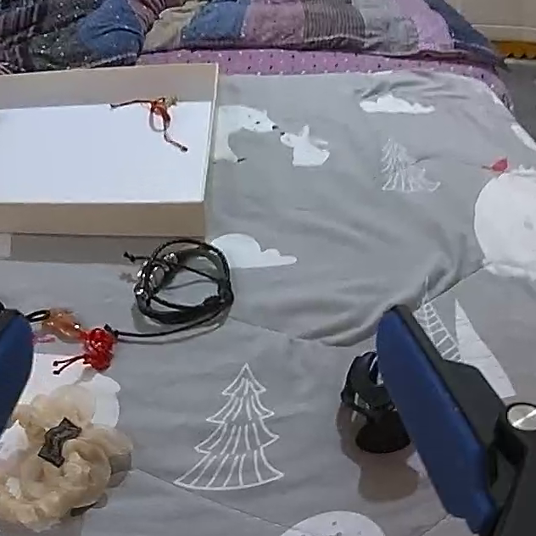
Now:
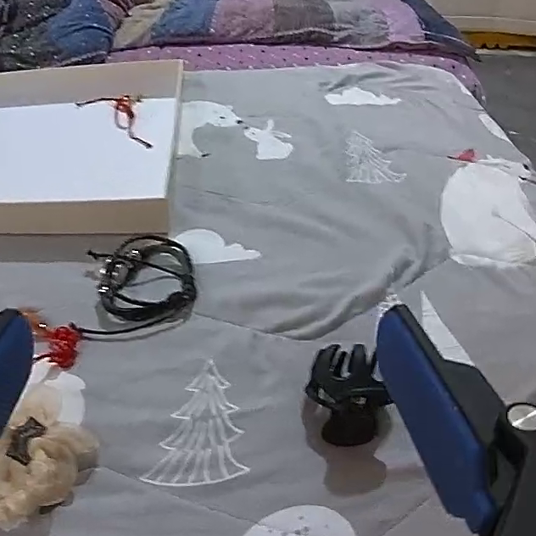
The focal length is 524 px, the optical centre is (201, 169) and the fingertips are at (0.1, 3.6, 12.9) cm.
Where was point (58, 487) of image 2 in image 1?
[92, 489]
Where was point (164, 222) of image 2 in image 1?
[201, 226]
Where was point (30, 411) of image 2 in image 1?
[63, 412]
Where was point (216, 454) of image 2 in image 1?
[251, 458]
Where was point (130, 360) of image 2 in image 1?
[166, 363]
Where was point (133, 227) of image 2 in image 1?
[170, 230]
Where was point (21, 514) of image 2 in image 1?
[53, 515]
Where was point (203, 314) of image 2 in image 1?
[239, 318]
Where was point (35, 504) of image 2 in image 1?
[67, 505]
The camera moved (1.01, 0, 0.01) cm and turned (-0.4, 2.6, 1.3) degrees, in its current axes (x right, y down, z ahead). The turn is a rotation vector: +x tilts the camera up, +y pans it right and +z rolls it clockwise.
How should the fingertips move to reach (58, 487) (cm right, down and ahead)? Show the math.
Match in image 1: (92, 489)
Lens distortion: too large to triangulate
Depth ≈ 21.4 cm
Right of the camera ≈ -6.9 cm
Down from the camera ≈ 15.5 cm
From the fingertips = (right, down, depth) − fingertips = (-6.9, 15.5, 21.4) − (0.1, 3.6, 12.9) = (-7.0, 11.9, 8.5) cm
Between the fingers? no
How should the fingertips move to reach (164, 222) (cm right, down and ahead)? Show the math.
Match in image 1: (201, 226)
Lens distortion: small
Corrected for the turn = (201, 226) rotated by (0.4, -2.6, -1.3) degrees = (178, 223)
Parallax in x = 178 − 164 = 14 px
Pixels from centre = 178 − 201 = -23 px
Depth = (focal length × move right − pixels from centre × move ahead) / parallax = (524 × 1.01 − (-23) × 0.01) / 14 = (529.24 − (-0.23)) / 14 = 529.47 / 14 = 37.8 cm
Right of the camera = (x − centre x) × depth / focal length = (164 − 201) × 37.8 / 524 = -2.7 cm
Down from the camera = (y − centre y) × depth / focal length = (222 − 169) × 37.8 / 524 = 3.8 cm
From the fingertips = (right, down, depth) − fingertips = (-2.7, 3.8, 37.8) − (0.1, 3.6, 12.9) = (-2.8, 0.2, 24.9) cm
Between the fingers? no
